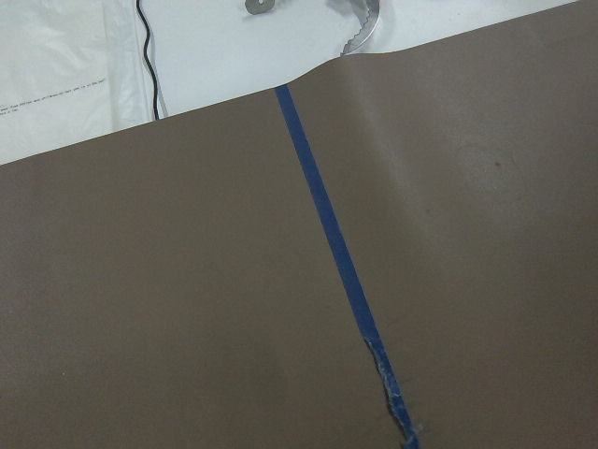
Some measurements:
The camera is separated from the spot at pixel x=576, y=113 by 12.1 inches.
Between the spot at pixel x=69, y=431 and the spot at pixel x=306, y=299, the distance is 6.2 inches.
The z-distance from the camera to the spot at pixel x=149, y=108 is 18.6 inches.
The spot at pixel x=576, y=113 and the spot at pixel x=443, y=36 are 8.4 inches apart.
